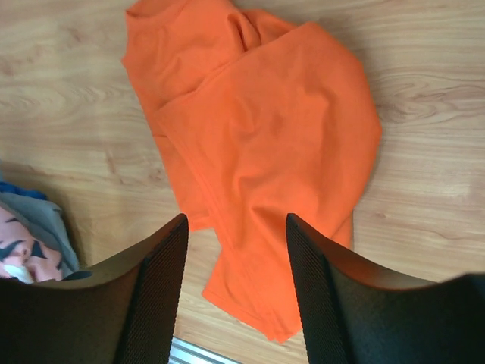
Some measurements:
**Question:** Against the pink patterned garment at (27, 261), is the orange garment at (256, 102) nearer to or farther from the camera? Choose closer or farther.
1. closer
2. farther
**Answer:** 1.

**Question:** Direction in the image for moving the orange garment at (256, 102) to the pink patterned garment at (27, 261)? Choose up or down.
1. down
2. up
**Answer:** 1.

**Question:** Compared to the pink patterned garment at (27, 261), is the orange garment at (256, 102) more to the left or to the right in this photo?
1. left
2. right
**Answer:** 2.

